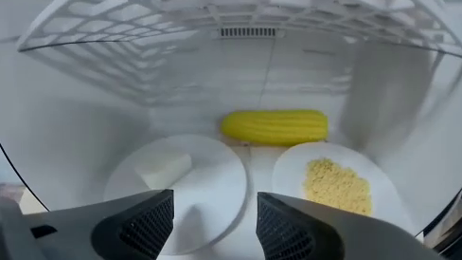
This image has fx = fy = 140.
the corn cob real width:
5.3 cm
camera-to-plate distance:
13.8 cm
